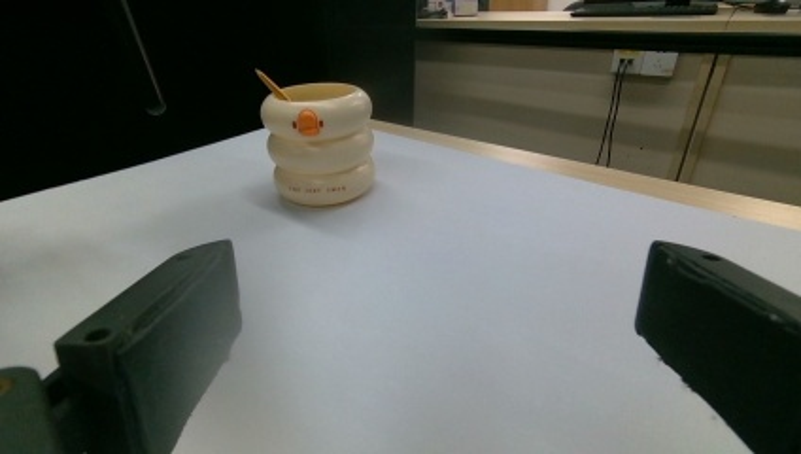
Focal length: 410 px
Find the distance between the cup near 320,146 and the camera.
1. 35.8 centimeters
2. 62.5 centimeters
1
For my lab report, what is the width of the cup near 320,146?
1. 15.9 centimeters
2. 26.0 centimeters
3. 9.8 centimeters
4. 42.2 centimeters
3
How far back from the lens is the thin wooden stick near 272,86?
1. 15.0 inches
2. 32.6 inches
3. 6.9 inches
1
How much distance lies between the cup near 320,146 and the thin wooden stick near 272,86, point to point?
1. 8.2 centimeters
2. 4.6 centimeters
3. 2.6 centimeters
1
